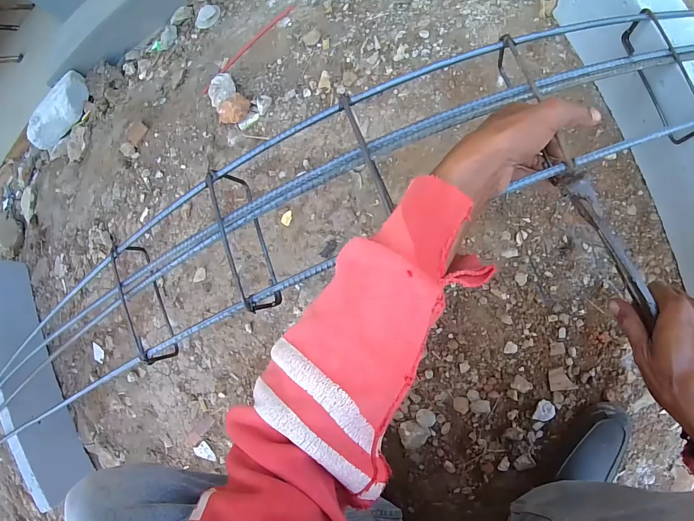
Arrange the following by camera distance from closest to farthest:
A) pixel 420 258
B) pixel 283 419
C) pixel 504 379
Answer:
pixel 283 419 < pixel 420 258 < pixel 504 379

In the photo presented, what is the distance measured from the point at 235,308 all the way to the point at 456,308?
308 millimetres

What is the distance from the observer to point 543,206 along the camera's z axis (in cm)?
49.4

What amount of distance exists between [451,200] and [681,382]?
22.8 centimetres

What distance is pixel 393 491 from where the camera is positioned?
0.547 m

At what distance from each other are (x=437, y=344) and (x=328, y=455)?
1.131 ft

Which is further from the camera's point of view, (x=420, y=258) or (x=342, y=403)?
(x=420, y=258)

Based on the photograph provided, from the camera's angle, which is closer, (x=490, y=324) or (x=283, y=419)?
(x=283, y=419)

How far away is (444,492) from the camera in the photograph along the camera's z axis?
1.701 feet

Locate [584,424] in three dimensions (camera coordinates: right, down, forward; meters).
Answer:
(0.327, 0.234, 0.451)

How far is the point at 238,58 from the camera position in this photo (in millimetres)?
672

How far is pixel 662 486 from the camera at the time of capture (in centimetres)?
41.6

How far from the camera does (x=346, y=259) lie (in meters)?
0.259

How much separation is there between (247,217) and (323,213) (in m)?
0.242

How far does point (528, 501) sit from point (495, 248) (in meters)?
0.352

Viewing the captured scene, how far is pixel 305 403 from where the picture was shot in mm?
221

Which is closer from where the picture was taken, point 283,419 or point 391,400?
point 283,419

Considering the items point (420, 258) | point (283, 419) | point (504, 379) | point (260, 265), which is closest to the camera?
point (283, 419)

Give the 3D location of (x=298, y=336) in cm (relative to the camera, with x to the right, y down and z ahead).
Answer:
(-3.2, 4.7, 24.7)

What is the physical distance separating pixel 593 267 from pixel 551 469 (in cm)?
31.1

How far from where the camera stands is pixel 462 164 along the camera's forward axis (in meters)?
0.257

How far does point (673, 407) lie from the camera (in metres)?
0.212

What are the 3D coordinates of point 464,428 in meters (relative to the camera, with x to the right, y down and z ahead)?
(0.162, 0.242, 0.515)
